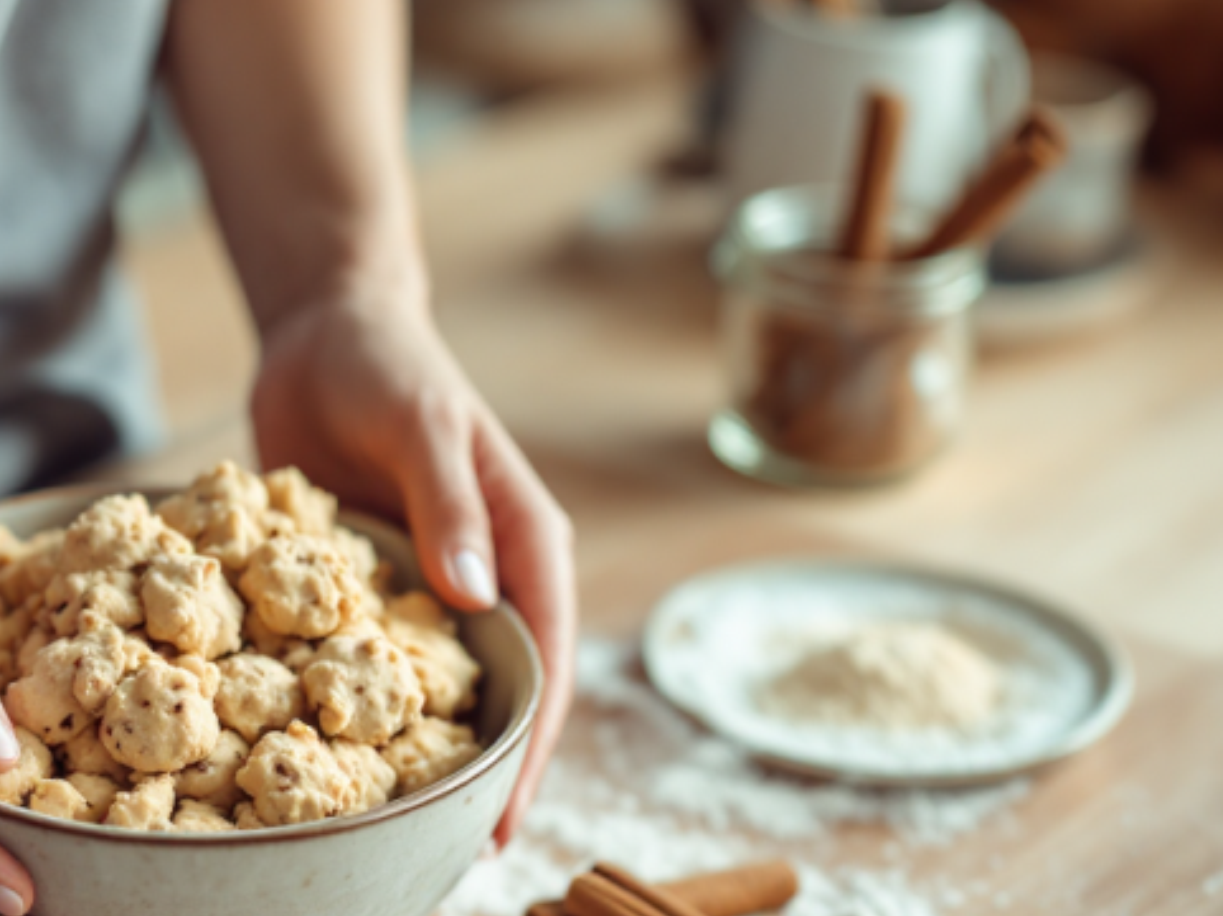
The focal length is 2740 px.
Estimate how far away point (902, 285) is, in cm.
90.8
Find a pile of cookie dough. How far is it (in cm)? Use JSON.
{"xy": [206, 660], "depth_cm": 64.5}
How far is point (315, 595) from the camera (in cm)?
65.4
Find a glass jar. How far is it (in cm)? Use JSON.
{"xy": [838, 346], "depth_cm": 92.0}
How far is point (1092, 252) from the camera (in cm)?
106.3
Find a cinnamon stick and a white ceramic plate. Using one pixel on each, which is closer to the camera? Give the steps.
Cinnamon stick: pixel (688, 891), depth ≈ 70.8 cm
White ceramic plate: pixel (851, 595), depth ≈ 85.2 cm
Comparison: 70.8 < 85.2
Closer: cinnamon stick
